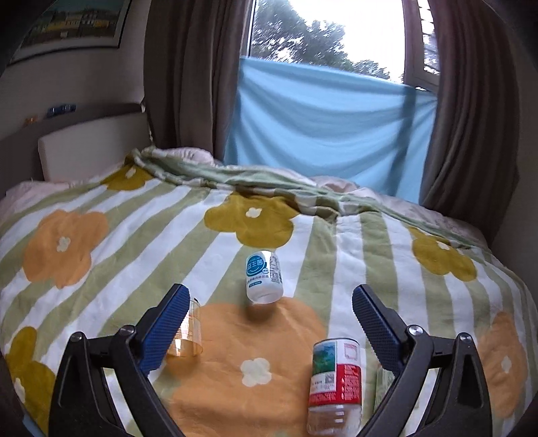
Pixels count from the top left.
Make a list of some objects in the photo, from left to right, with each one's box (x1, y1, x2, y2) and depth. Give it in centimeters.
orange transparent plastic cup: [167, 299, 203, 357]; 23.9 cm
light blue cloth: [224, 57, 437, 203]; 86.4 cm
white pill bottle: [245, 250, 283, 304]; 31.4 cm

